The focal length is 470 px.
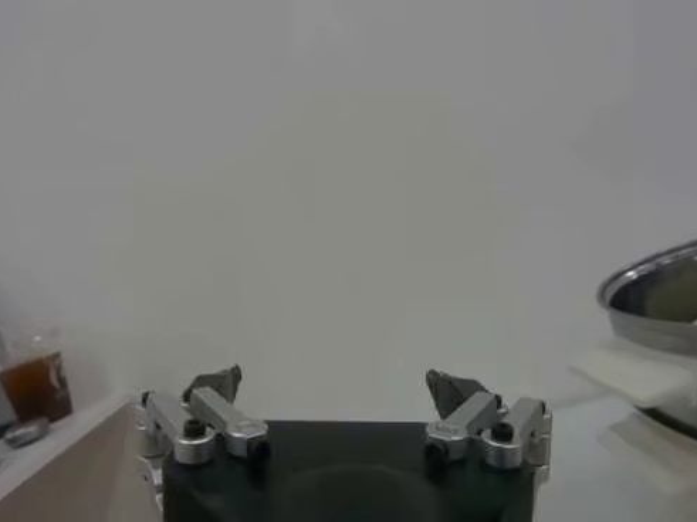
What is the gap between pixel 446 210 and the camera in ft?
2.169

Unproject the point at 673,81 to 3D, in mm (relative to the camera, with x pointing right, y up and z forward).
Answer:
(427, 236, 640)

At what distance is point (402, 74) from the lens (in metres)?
0.647

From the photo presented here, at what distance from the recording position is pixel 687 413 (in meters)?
0.294

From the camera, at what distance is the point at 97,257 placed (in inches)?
26.46

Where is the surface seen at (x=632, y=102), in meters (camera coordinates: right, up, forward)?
(0.377, 0.210, 0.644)

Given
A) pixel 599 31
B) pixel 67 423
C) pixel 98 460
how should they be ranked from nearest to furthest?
pixel 67 423
pixel 599 31
pixel 98 460

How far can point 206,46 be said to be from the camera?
64.6 cm

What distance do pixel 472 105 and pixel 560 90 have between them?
11.7 cm

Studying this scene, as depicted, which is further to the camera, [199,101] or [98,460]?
[98,460]

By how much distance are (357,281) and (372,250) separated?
5.0cm

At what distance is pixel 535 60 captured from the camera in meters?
0.642

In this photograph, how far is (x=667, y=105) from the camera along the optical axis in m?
0.643

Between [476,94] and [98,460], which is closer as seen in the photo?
[476,94]

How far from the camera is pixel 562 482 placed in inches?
20.43

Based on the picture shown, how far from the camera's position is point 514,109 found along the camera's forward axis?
2.126ft

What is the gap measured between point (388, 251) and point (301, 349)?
7.47 inches

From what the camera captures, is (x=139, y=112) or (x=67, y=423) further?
(x=139, y=112)

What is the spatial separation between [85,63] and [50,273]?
31.4 cm

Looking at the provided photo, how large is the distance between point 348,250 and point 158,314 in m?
0.299

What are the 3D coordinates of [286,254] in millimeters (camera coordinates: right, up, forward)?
(-91, 9, 669)

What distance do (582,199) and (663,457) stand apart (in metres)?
0.424

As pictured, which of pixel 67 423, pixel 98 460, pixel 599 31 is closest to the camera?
pixel 67 423
